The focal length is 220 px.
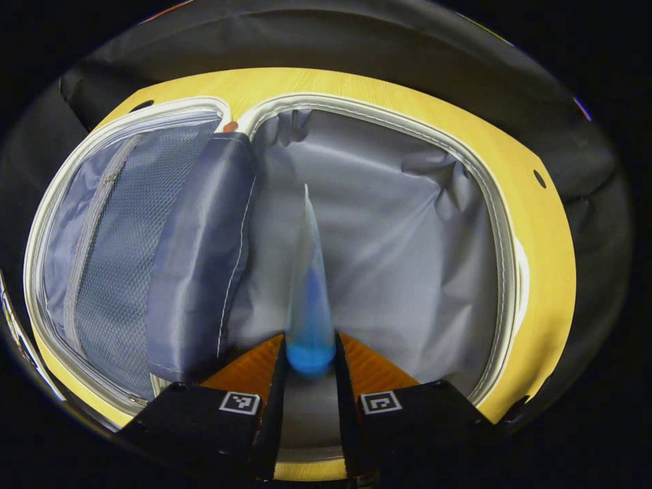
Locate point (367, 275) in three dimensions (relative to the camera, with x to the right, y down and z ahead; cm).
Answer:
(3.1, 2.6, 15.4)

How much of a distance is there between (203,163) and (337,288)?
126 mm

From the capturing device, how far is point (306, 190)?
0.531 ft

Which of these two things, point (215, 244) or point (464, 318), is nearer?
point (215, 244)

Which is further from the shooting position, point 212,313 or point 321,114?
point 321,114

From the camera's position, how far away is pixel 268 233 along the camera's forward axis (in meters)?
0.147

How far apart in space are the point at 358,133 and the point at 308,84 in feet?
0.687

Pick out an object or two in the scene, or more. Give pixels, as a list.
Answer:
- blue tube (308, 299)
- open suitcase (513, 225)

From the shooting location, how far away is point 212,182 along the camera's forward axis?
98mm

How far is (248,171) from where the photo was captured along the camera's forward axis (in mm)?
123

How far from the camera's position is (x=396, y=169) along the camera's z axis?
0.620ft

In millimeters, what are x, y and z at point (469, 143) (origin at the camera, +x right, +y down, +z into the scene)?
(242, -190, 262)

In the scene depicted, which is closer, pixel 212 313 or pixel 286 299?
pixel 212 313

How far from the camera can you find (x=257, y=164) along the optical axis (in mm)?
136

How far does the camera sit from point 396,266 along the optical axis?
159mm

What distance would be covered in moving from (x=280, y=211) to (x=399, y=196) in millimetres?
104

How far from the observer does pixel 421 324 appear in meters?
0.145

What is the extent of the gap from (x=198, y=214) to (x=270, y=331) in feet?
0.309
